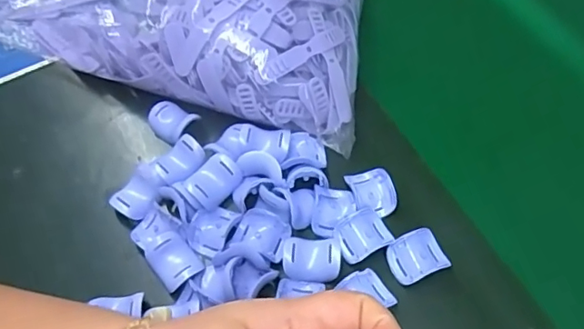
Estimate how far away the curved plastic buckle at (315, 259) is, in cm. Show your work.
Edge pixels: (282, 259), (341, 259)
Physical span ≈ 4.0 cm
Apparent span = 341 - 282 = 59 px
Focal length ≈ 540 px
Depth = focal length · physical span / apparent span = 540 · 4.0 / 59 = 36.6 cm
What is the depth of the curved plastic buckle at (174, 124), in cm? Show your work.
Edge pixels: (195, 113), (166, 142)
Physical span ≈ 3.3 cm
Apparent span = √((195 - 166)² + (142 - 113)²) = 41 px
Depth = focal length · physical span / apparent span = 540 · 3.3 / 41 = 43.5 cm
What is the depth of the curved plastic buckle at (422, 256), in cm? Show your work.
Edge pixels: (389, 267), (439, 245)
Physical span ≈ 3.8 cm
Apparent span = √((439 - 389)² + (267 - 245)²) = 55 px
Depth = focal length · physical span / apparent span = 540 · 3.8 / 55 = 37.3 cm
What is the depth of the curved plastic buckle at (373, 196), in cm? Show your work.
Edge pixels: (364, 172), (385, 216)
Physical span ≈ 3.6 cm
Apparent span = √((385 - 364)² + (216 - 172)²) = 49 px
Depth = focal length · physical span / apparent span = 540 · 3.6 / 49 = 39.7 cm
